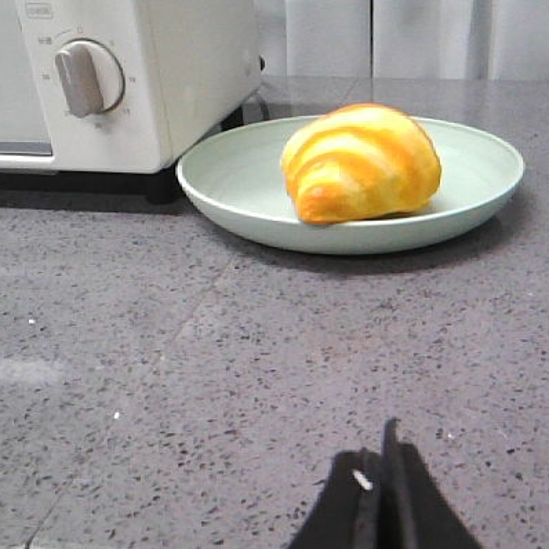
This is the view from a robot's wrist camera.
- In this photo, with respect to the plate near (480, 171), does the bread appear left or right?
= left
- Would the robot find the bread too wide for its fingers, which open to 20cm? Reply YES or NO.
= NO
